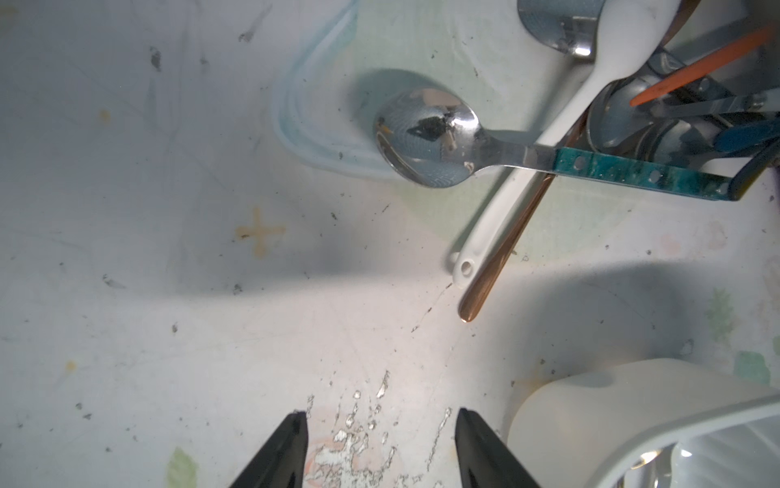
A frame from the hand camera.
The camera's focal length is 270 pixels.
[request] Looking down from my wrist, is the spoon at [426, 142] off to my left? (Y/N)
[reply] N
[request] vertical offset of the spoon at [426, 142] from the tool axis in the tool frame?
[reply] Up by 0.074 meters
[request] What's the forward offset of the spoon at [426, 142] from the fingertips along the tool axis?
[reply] 0.077 meters
